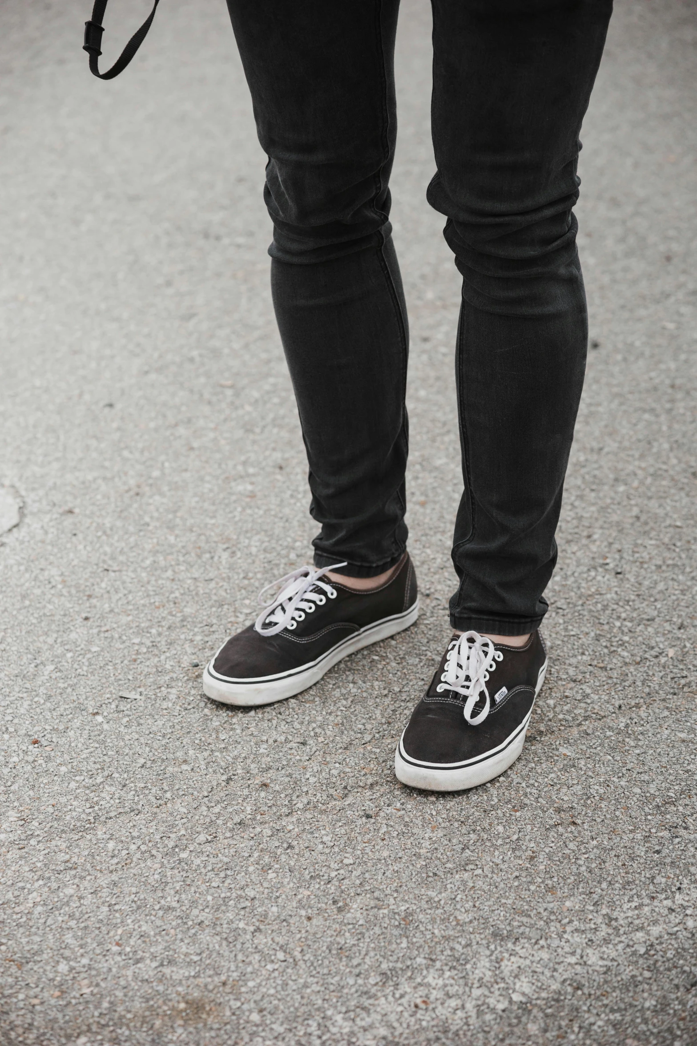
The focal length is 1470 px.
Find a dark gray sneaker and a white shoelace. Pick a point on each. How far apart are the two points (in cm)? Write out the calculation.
Dark gray sneaker: at (308, 634), depth: about 170.1 cm
White shoelace: at (470, 671), depth: about 158.7 cm
Gap in the image plane: about 18.1 cm
Depth gap = 170.1 - 158.7 = 11.4 cm
Straight-line distance = sqrt(gap in the image plane^2 + depth gap^2) = sqrt(18.1^2 + 11.4^2) = 21.4 cm
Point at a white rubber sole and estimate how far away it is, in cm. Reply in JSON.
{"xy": [304, 673], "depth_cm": 169.3}
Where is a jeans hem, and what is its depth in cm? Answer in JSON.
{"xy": [357, 566], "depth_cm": 173.0}
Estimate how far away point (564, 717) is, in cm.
165.8
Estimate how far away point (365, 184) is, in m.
1.546
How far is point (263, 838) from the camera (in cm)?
151.5
